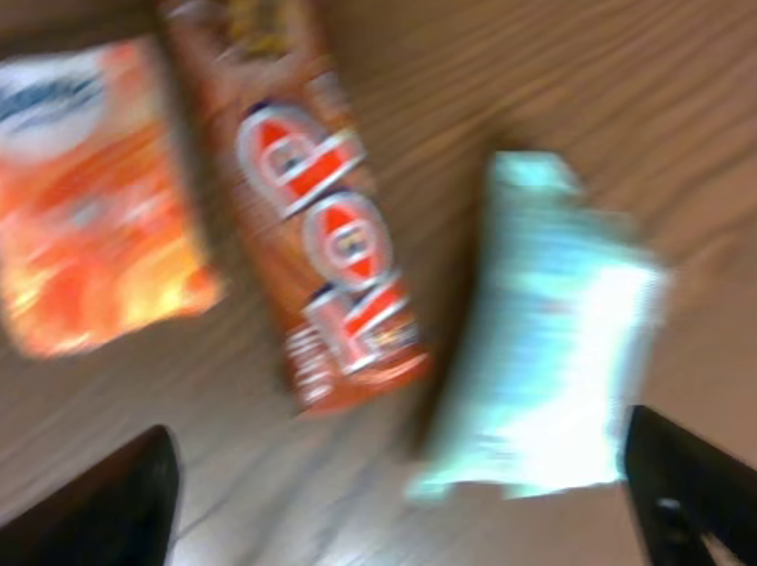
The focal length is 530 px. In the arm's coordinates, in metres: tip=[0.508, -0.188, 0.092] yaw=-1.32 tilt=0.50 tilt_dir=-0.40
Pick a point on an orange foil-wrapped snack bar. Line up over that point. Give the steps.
Orange foil-wrapped snack bar: at (50, 128)
Spot straight below the gripper: (309, 370)
Offset right in the image ≈ -0.068 m
Offset up in the image ≈ 0.068 m
Image right, in the arm's axes = (cos(yaw), sin(yaw)) = (cos(-1.32), sin(-1.32)) = (0.248, -0.969)
Image up, in the arm's axes = (-sin(yaw), cos(yaw)) = (0.969, 0.248)
Move = offset right × image right + offset up × image up = -0.068 × (0.248, -0.969) + 0.068 × (0.969, 0.248) = (0.049, 0.083) m
Goal = tip + move = (0.508, -0.188) + (0.049, 0.083) = (0.557, -0.105) m
Length of the move = √(0.049² + 0.083²) = 0.096 m
Lined up to begin with (within 0.02 m)? 0.096 ≥ 0.02, so no
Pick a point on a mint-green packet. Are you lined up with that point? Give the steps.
Mint-green packet: at (531, 420)
Spot straight below the gripper: (309, 370)
Offset right in the image ≈ 0.078 m
Offset up in the image ≈ -0.022 m
Image right, in the arm's axes = (cos(yaw), sin(yaw)) = (cos(-1.32), sin(-1.32)) = (0.248, -0.969)
Image up, in the arm's axes = (-sin(yaw), cos(yaw)) = (0.969, 0.248)
Move = offset right × image right + offset up × image up = 0.078 × (0.248, -0.969) + (-0.022) × (0.969, 0.248) = (-0.002, -0.081) m
Goal = tip + move = (0.508, -0.188) + (-0.002, -0.081) = (0.506, -0.269) m
Length of the move = √((-0.002)² + (-0.081)²) = 0.081 m
Lined up (within 0.02 m)? 0.081 ≥ 0.02, so no
